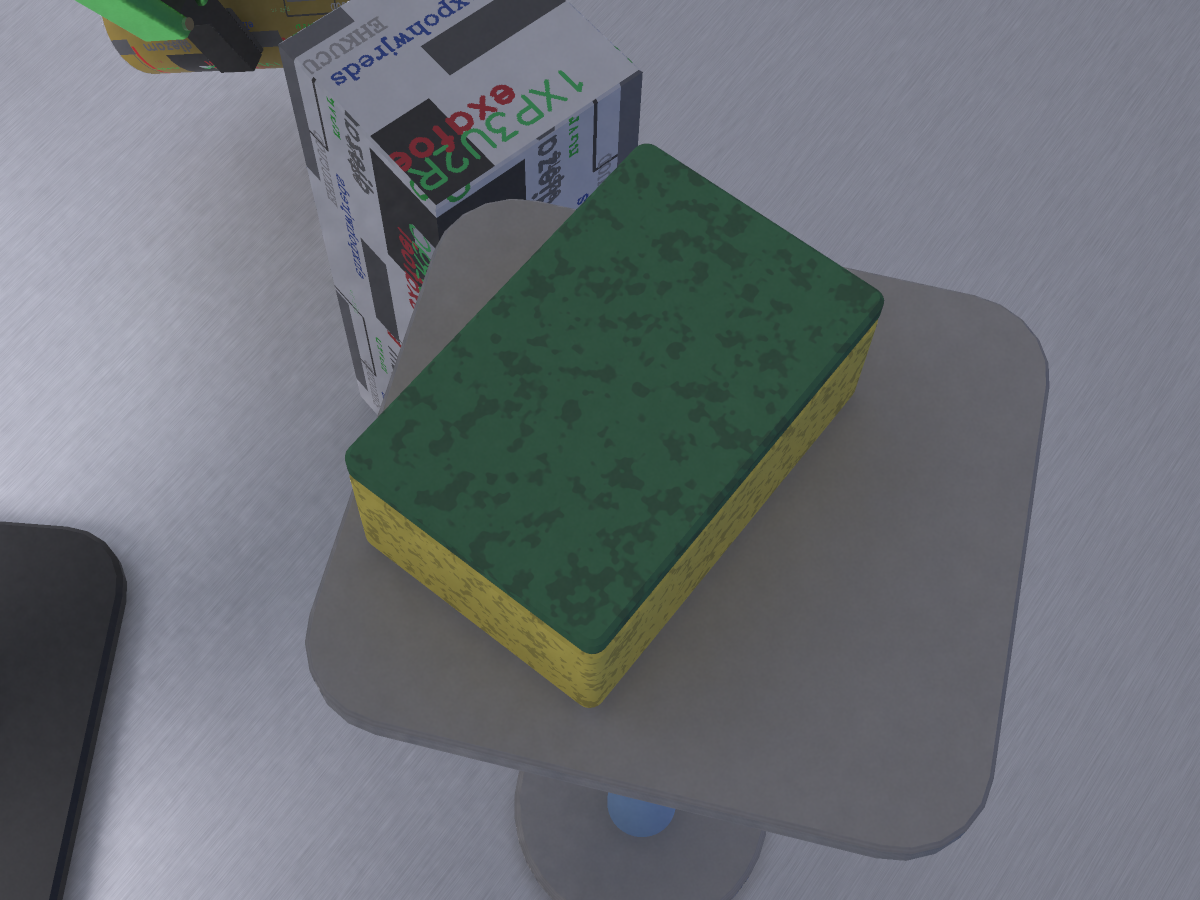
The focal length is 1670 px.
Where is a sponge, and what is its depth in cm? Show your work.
Position in the image: (613, 419)
Edge pixels: (451, 604), (766, 218)
Span in pixels = √((766 − 451)² + (604 − 218)²) = 498 px
Physical span ≈ 9.7 cm
Distance from the camera = focal length × physical span ÷ span in pixels = 1670 × 9.7 ÷ 498 = 32.5 cm
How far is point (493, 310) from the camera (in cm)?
31.6
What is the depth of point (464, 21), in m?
0.464
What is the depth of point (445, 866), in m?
0.570
